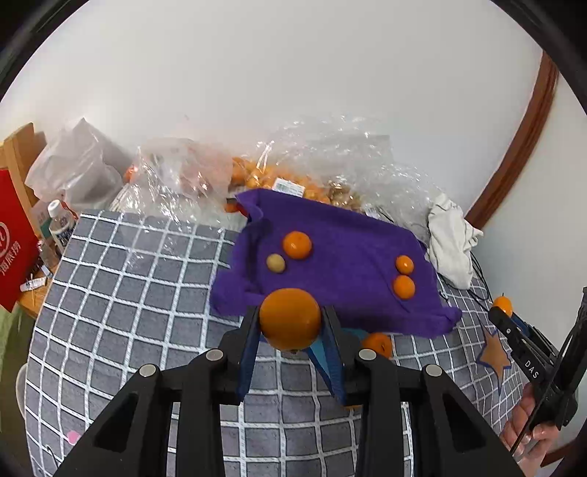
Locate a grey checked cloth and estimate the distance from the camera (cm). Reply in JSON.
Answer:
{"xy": [147, 294], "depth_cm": 23.3}

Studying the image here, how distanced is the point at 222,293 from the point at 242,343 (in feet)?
0.498

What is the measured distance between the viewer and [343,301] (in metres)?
0.305

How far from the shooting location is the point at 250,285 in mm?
243

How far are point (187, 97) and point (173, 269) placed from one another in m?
0.356

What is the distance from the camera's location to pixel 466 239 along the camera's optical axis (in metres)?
0.398

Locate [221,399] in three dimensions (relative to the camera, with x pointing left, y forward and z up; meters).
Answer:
(0.024, 0.064, -0.050)

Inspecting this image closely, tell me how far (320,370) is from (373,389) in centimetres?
20.2

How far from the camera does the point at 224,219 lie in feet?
1.162

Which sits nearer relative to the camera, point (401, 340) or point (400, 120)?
point (401, 340)

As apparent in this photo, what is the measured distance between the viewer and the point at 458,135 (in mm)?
406

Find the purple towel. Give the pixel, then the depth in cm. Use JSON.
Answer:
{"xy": [349, 235], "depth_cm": 40.6}

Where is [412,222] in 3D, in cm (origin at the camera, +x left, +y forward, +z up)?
(-30.6, 50.2, 8.1)

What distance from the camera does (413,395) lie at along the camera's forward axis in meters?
0.061

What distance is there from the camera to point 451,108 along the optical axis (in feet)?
1.164

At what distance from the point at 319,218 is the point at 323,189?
0.086m

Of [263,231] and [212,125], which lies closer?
[263,231]

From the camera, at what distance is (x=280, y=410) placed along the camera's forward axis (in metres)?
0.193

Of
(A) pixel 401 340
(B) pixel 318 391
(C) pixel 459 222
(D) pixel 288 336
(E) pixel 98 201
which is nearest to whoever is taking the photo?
(D) pixel 288 336
